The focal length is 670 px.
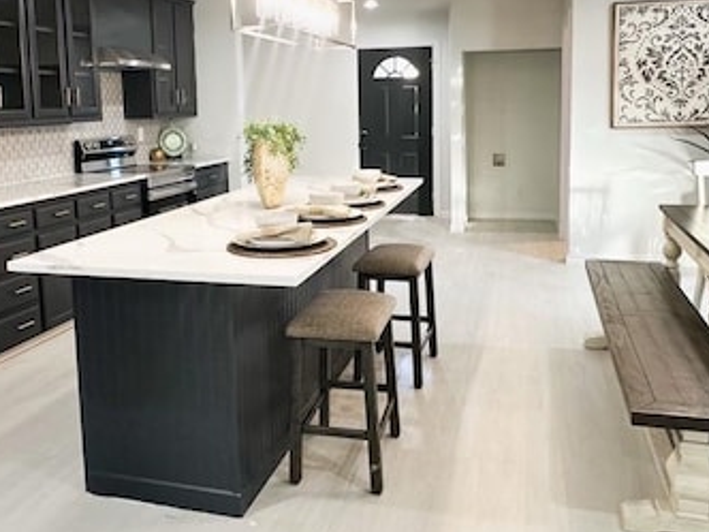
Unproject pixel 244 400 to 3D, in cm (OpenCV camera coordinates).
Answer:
(-37, 44, 231)

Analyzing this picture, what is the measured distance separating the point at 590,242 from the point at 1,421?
168 inches

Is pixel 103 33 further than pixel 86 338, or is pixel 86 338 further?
pixel 103 33

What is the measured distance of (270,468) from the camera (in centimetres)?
256

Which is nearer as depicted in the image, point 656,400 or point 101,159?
point 656,400

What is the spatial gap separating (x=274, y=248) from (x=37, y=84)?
287cm

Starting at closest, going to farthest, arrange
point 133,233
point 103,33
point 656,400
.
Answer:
1. point 656,400
2. point 133,233
3. point 103,33

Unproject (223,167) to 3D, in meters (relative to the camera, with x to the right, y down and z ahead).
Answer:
(-1.24, -0.94, 6.18)

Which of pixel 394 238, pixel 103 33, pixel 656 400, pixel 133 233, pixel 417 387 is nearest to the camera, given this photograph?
pixel 656 400

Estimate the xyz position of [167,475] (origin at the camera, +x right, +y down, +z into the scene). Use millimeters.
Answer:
(-643, 704, 2393)

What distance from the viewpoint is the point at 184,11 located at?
595 cm

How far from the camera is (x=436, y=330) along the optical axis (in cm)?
393

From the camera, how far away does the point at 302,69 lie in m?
7.29

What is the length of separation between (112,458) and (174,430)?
0.28 m

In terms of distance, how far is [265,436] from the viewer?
2.51 metres

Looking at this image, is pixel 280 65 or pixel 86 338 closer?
pixel 86 338

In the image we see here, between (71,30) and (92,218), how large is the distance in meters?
1.35

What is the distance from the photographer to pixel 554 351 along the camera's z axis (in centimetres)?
369

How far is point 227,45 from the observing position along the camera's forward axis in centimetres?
629

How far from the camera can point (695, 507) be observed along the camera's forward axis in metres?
2.20

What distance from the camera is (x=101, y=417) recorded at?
7.91 feet

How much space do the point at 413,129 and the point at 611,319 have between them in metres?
5.00

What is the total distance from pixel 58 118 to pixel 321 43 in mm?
2058
